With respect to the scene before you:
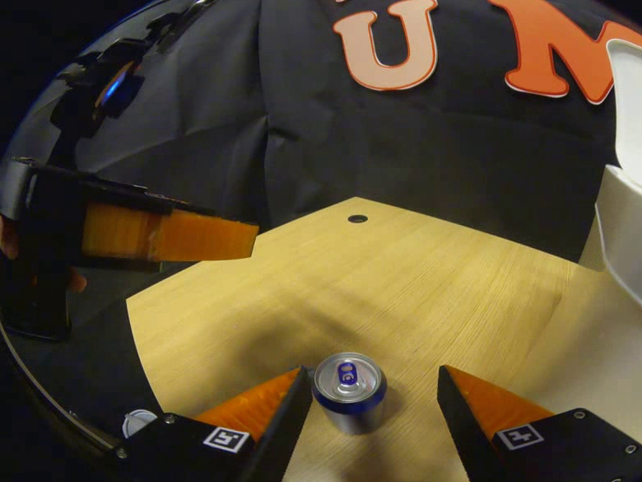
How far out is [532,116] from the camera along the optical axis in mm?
309

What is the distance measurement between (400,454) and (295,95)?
0.827 metres

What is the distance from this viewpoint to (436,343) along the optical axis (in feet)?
0.804

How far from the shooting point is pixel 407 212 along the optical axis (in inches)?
22.59

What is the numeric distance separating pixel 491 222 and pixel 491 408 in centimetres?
52.6

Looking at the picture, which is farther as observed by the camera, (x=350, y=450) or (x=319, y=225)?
(x=319, y=225)

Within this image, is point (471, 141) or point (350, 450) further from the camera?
point (471, 141)

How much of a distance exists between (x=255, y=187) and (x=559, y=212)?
2.693ft

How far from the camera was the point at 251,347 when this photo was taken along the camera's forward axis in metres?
0.279

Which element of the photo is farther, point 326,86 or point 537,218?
point 326,86

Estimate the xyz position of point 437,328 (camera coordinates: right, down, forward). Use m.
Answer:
(0.132, 0.114, 0.266)

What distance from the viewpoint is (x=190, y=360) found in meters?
0.264

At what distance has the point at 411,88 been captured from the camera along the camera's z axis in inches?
18.26

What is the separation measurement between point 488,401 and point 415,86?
0.613 metres

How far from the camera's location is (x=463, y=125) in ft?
1.401

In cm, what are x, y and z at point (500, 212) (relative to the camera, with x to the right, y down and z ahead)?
(37.2, -7.6, 45.9)

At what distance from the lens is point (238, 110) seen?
26.16 inches

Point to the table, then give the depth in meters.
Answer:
(417, 287), 0.339 meters

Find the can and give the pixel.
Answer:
(351, 392)
